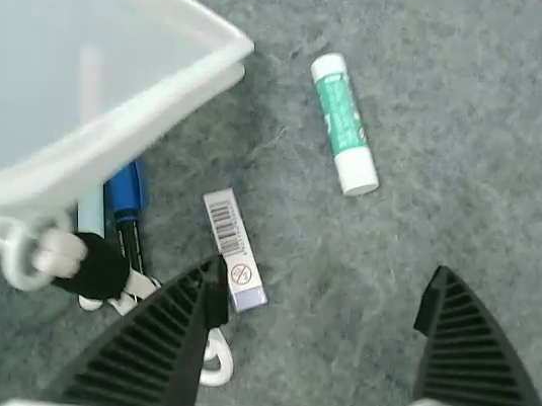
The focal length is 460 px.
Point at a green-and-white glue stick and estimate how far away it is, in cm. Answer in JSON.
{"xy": [344, 124], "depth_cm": 25.4}
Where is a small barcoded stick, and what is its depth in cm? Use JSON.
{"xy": [233, 249], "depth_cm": 22.5}
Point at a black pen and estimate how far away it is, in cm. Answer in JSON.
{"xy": [122, 206], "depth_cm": 22.9}
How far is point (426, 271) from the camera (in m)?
0.26
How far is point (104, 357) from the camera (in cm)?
8.8
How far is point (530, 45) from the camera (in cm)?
32.3
